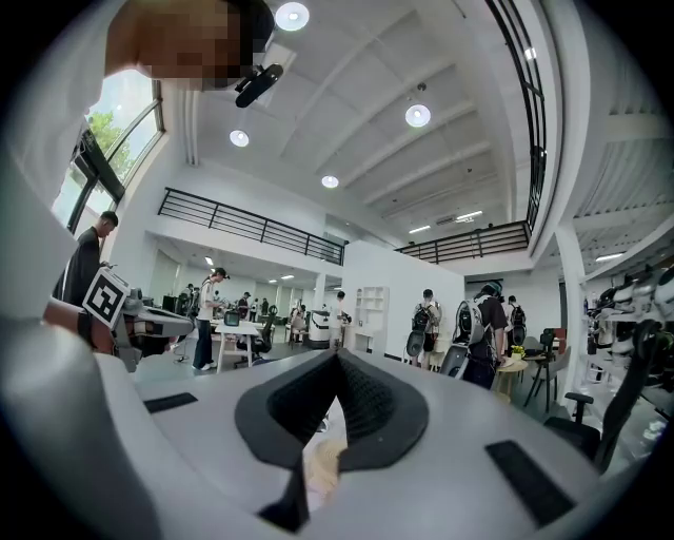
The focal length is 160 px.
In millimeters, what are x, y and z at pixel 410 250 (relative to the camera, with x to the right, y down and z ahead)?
(2565, -774, 5513)

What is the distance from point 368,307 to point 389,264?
131.3 cm

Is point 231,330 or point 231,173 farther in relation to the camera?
point 231,173

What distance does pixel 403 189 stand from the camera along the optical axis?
18.061ft

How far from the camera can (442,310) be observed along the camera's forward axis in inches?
119.09

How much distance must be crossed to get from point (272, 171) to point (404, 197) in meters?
5.022

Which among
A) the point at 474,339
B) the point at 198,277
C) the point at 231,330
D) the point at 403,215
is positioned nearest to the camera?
the point at 474,339

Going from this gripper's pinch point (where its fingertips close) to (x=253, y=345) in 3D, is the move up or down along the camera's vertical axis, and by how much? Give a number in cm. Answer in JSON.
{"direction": "down", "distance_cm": 113.2}

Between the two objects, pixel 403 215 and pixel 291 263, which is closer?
pixel 291 263

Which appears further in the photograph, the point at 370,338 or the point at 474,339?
the point at 370,338

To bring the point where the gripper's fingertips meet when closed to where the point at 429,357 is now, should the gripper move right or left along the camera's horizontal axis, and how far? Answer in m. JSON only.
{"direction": "right", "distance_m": 1.625}

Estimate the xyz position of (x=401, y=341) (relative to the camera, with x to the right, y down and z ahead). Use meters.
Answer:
(1.474, 1.641, 3.487)

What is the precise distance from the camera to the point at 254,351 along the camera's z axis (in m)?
2.272

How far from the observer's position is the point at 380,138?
3812mm

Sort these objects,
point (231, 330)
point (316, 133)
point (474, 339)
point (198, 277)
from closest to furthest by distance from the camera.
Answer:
point (474, 339) → point (231, 330) → point (316, 133) → point (198, 277)

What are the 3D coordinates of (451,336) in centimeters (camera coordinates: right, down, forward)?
(221.5, 129.1, 267.6)

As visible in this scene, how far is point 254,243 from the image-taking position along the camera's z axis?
4.017 m

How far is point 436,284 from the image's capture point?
325.5 cm

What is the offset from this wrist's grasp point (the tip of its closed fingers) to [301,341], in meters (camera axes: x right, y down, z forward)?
(-1.100, 1.981, 4.319)

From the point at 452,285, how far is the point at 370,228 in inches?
178.98

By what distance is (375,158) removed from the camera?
440.0 cm

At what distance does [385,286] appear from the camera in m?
4.164

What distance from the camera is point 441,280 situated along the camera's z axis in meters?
3.193

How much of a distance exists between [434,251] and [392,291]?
225.6 cm

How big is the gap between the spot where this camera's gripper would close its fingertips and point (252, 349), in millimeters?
2822

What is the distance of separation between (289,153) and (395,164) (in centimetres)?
347.3

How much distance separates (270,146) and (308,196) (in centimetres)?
203.8
